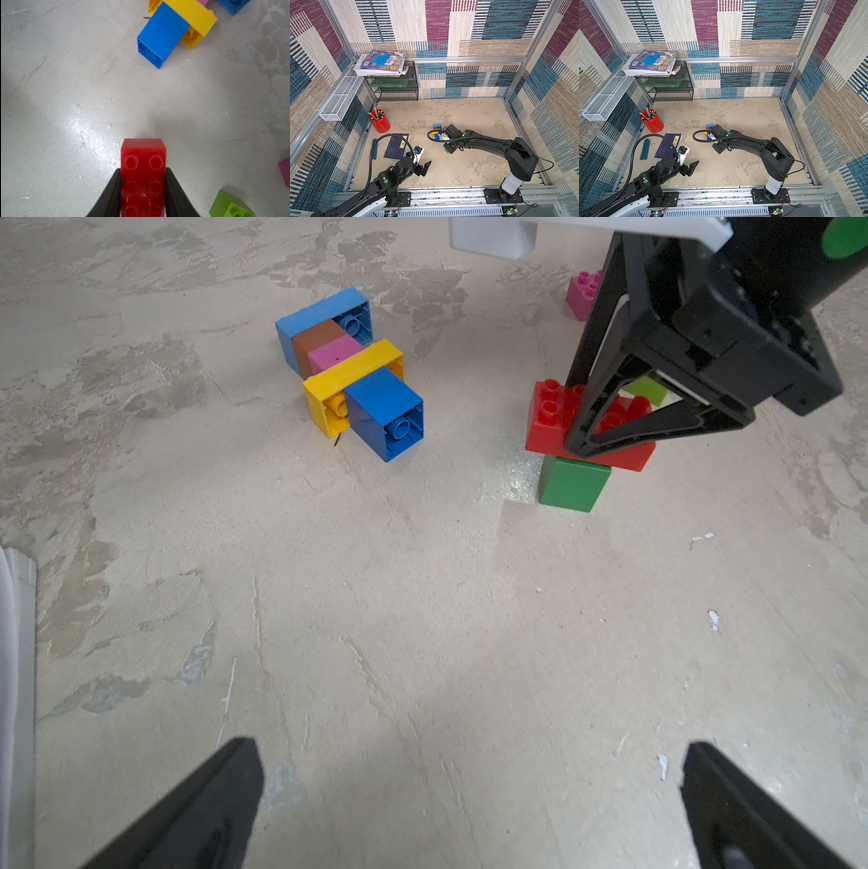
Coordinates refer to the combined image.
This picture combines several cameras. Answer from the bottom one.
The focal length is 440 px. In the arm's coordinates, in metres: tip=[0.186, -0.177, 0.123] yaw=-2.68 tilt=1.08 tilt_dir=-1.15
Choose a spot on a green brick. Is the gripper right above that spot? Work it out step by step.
Green brick: at (573, 483)
Going straight down, the gripper lands at: (458, 800)
Offset right in the picture ≈ 0.061 m
Offset up in the picture ≈ 0.140 m
Picture right, in the arm's axes = (cos(yaw), sin(yaw)) = (cos(-2.68), sin(-2.68)) = (-0.895, -0.445)
Picture up, in the arm's axes = (-sin(yaw), cos(yaw)) = (0.445, -0.895)
Move = offset right · picture right + offset up · picture up = 0.061 · (-0.895, -0.445) + 0.140 · (0.445, -0.895) = (0.008, -0.152) m
New position = tip + move = (0.186, -0.177) + (0.008, -0.152) = (0.194, -0.329) m
Distance to move = √(0.008² + (-0.152)²) = 0.152 m
Lined up (within 0.02 m)? 0.152 ≥ 0.02, so no
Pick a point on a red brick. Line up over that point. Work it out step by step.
Red brick: at (547, 411)
Going straight down, the gripper lands at: (458, 800)
Offset right in the picture ≈ 0.041 m
Offset up in the picture ≈ 0.156 m
Picture right, in the arm's axes = (cos(yaw), sin(yaw)) = (cos(-2.68), sin(-2.68)) = (-0.895, -0.445)
Picture up, in the arm's axes = (-sin(yaw), cos(yaw)) = (0.445, -0.895)
Move = offset right · picture right + offset up · picture up = 0.041 · (-0.895, -0.445) + 0.156 · (0.445, -0.895) = (0.033, -0.158) m
New position = tip + move = (0.186, -0.177) + (0.033, -0.158) = (0.219, -0.335) m
Distance to move = √(0.033² + (-0.158)²) = 0.161 m
Already lined up (within 0.02 m)? 0.161 ≥ 0.02, so no
